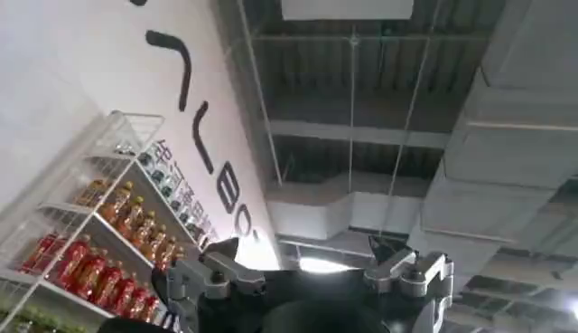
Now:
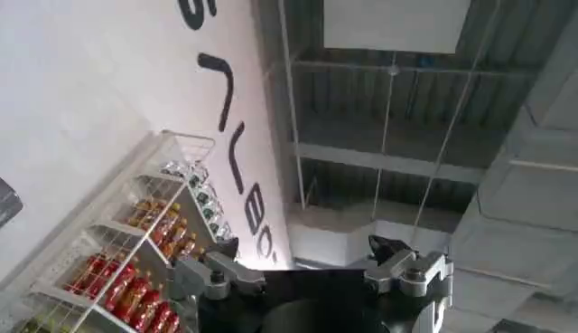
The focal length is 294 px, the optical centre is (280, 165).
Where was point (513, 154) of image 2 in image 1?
[471, 116]
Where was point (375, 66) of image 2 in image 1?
[336, 37]
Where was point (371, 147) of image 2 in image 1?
[343, 120]
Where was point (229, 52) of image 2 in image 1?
[183, 29]
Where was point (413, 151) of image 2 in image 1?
[382, 121]
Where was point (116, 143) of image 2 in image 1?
[60, 125]
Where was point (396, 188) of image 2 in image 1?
[369, 159]
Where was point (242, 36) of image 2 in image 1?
[195, 12]
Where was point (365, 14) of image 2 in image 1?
out of view
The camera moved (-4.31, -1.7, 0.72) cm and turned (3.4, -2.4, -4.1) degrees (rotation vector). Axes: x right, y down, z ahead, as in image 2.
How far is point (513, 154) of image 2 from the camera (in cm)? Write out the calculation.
Same point in image 1: (471, 116)
Lens distortion: small
Corrected for the turn = (471, 116) rotated by (-3.4, 2.4, 4.1) degrees = (490, 147)
Parallax in x = 490 - 513 = -23 px
Pixels from centre = 490 - 280 = 210 px
Depth = (focal length * move right - pixels from centre * move ahead) / parallax = (294 * (-4.31) - 210 * 0.72) / (-23) = (-1267.14 - 151.2) / (-23) = -1418.34 / (-23) = 61.7 cm
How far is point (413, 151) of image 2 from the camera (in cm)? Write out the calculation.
Same point in image 1: (382, 121)
Lens distortion: small
Corrected for the turn = (382, 121) rotated by (-3.4, 2.4, 4.1) degrees = (398, 146)
Parallax in x = 398 - 413 = -15 px
Pixels from centre = 398 - 280 = 118 px
Depth = (focal length * move right - pixels from centre * move ahead) / parallax = (294 * (-4.31) - 118 * 0.72) / (-15) = (-1267.14 - 84.96) / (-15) = -1352.1 / (-15) = 90.1 cm
